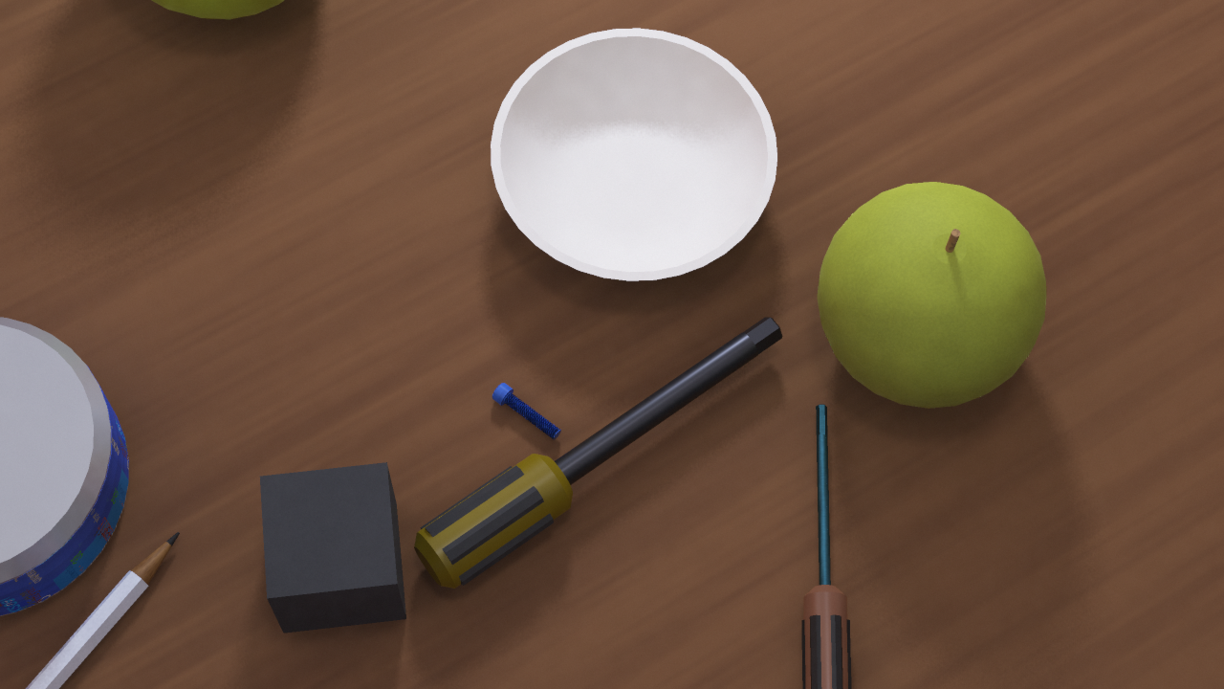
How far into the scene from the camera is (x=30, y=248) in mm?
638

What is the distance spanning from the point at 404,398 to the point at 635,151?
0.111 metres

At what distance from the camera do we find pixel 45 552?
0.565m

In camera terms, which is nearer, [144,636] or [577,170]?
[144,636]

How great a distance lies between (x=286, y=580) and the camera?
1.834 feet

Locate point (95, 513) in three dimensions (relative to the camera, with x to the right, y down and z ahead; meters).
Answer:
(-0.148, 0.048, 0.576)

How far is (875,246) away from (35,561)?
0.834 ft

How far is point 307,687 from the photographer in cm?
58.4

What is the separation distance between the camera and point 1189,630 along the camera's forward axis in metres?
0.597

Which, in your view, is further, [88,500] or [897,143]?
[897,143]

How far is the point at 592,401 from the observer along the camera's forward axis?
62.1 centimetres

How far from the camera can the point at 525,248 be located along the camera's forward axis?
25.26 inches

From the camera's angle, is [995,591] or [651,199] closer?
[995,591]

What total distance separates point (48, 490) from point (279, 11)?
0.192m

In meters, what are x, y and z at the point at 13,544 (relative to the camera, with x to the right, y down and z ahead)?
(-0.167, 0.056, 0.563)

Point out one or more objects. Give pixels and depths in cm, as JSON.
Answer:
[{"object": "bolt", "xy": [524, 410], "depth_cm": 61.5}, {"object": "bowl", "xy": [634, 154], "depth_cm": 65.1}]

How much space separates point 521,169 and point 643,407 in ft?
0.294

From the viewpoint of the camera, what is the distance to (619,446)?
1.975ft
